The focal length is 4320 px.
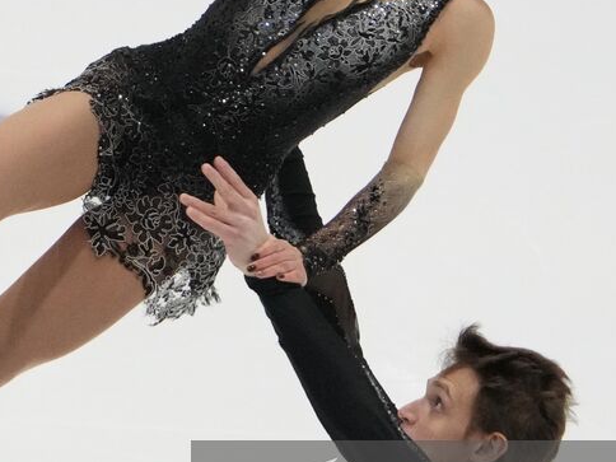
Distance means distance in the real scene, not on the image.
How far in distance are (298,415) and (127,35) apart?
6.54 ft

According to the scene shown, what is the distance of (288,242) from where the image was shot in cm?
758

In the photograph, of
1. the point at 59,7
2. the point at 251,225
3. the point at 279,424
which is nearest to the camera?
the point at 251,225

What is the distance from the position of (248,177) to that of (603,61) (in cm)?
336

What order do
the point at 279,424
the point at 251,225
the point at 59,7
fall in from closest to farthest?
the point at 251,225 < the point at 279,424 < the point at 59,7

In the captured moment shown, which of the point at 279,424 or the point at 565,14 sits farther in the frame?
the point at 565,14

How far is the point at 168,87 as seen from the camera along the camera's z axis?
798cm

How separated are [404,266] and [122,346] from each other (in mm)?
752

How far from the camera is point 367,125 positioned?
1086 cm

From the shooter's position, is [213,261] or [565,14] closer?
[213,261]

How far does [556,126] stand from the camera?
10.8 m

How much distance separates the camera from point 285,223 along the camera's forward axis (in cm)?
801

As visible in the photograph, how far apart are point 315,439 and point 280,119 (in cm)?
150

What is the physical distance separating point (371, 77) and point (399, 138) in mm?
126

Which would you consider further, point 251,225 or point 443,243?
point 443,243

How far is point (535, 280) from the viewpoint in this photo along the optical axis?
996 cm

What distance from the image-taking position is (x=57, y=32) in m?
11.1

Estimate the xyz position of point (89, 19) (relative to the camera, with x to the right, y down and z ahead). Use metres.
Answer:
(-0.57, -0.55, 11.19)

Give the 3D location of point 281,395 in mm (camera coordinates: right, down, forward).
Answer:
(-57, 360, 9484)

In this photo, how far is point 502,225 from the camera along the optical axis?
10.2m

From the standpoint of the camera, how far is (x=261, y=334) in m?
9.79

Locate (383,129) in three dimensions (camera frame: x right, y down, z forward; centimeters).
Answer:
(19, -25, 1083)

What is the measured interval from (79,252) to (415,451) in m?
1.20
